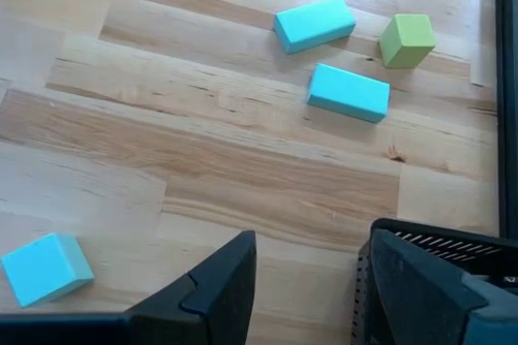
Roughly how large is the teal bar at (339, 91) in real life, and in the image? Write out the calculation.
True span ≈ 6.3 cm
Edge pixels: (311, 83), (388, 105)
Span in pixels = √((388 - 311)² + (105 - 83)²) = 80 px
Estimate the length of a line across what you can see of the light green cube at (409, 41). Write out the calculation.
True span ≈ 4.5 cm
Edge pixels: (379, 41), (435, 41)
Span in pixels = 435 - 379 = 56 px
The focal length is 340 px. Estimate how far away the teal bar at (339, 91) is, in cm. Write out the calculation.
Distance = focal length × true span / span in pixels = 340 × 6.3 / 80 = 26.8 cm
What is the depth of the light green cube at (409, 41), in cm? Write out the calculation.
Distance = focal length × true span / span in pixels = 340 × 4.5 / 56 = 27.3 cm
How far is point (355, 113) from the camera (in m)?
0.27
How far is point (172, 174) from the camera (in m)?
0.24
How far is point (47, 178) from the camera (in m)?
0.22
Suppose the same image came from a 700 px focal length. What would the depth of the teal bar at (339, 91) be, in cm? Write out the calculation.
Distance = focal length × true span / span in pixels = 700 × 6.3 / 80 = 55.1 cm
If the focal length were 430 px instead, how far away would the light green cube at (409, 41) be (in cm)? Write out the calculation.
Distance = focal length × true span / span in pixels = 430 × 4.5 / 56 = 34.6 cm
